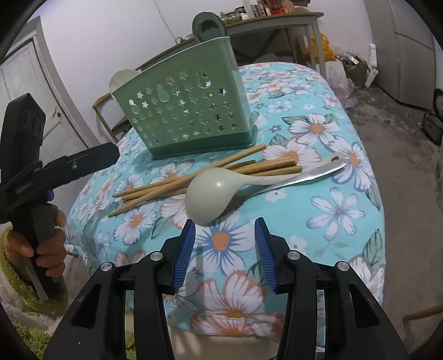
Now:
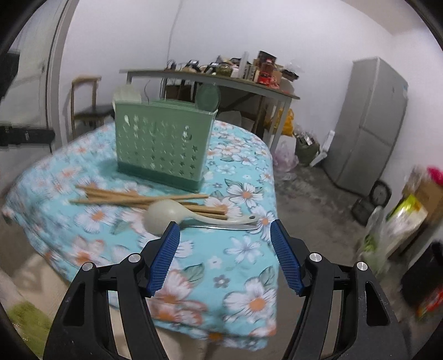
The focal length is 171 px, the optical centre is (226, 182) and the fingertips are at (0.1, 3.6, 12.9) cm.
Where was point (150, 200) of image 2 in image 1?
[190, 179]
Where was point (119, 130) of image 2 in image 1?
[131, 116]
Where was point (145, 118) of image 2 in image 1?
[147, 88]
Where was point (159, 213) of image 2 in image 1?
[202, 192]
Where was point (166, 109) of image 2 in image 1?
[163, 64]
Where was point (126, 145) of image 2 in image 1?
[147, 128]
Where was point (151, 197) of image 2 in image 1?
[192, 174]
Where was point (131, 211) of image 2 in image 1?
[172, 202]
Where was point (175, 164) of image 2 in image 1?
[209, 122]
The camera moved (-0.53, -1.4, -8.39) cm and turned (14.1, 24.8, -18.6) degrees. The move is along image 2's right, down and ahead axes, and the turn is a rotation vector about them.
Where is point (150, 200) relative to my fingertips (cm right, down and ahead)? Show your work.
In image 1: (190, 179)
Lens distortion: too large to triangulate
Depth ≈ 24.0 cm
Right of the camera ≈ -11.4 cm
Down from the camera ≈ 2.8 cm
Offset = (right, down, depth) - fingertips = (-11.4, 2.8, 24.0) - (0.1, 3.6, 12.9) = (-11.5, -0.8, 11.1) cm
Would closing now pinch that exact spot? no
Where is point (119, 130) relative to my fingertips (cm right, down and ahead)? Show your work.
In image 1: (131, 116)
Lens distortion: too large to triangulate
Depth ≈ 25.6 cm
Right of the camera ≈ -19.4 cm
Down from the camera ≈ -9.5 cm
Offset = (right, down, depth) - fingertips = (-19.4, -9.5, 25.6) - (0.1, 3.6, 12.9) = (-19.5, -13.1, 12.7) cm
Would closing now pinch that exact spot? no
